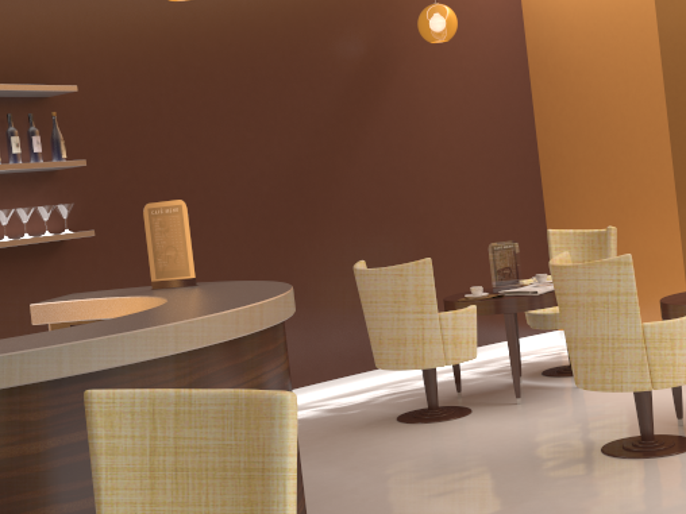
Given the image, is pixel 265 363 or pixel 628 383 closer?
pixel 265 363

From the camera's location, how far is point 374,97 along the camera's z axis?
917 centimetres

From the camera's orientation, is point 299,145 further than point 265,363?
Yes

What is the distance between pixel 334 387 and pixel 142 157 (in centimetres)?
236

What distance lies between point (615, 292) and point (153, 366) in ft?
8.56

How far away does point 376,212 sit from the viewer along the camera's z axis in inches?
360

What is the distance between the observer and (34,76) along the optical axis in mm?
7216

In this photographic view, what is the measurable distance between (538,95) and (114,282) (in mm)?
4141

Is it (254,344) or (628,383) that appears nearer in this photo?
(254,344)

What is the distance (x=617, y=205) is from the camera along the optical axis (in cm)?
928

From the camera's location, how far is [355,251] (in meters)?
9.04

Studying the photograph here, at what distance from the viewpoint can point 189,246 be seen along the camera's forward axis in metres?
5.68

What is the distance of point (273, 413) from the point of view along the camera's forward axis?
2.72m

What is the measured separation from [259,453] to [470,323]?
4460 mm

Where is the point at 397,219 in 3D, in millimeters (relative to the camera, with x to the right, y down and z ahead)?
(426, -294, 9275)

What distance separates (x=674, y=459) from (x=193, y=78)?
13.7 ft

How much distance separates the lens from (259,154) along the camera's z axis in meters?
8.53

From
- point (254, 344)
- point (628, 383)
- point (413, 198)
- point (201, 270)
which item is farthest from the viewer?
point (413, 198)

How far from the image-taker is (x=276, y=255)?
338 inches

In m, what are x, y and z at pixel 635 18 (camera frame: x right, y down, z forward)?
(2.20, -1.79, 8.86)

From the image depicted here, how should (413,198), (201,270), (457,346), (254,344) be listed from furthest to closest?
(413,198) > (201,270) > (457,346) > (254,344)

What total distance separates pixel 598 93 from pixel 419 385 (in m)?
2.70

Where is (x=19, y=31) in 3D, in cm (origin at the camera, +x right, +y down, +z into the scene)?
(-192, -134, 715)
